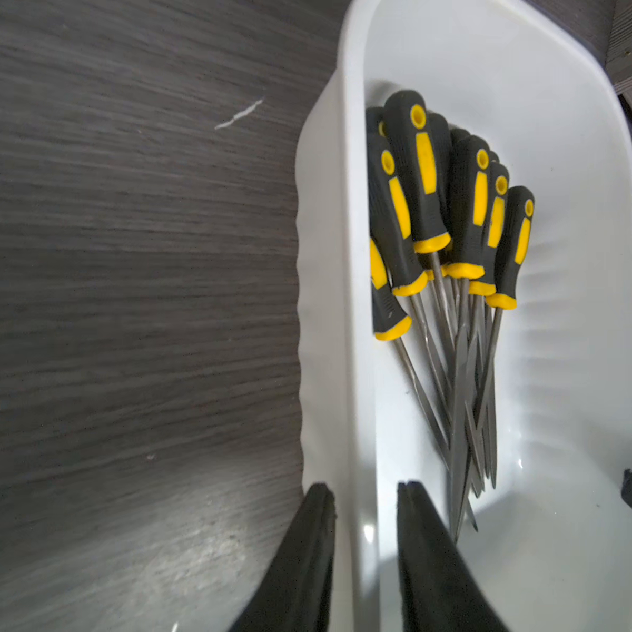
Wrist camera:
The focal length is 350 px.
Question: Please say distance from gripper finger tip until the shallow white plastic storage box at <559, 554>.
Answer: Looks like 5.7 in.

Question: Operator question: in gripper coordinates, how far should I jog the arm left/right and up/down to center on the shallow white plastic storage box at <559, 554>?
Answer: You'd move 3.9 in right and 3.8 in down.

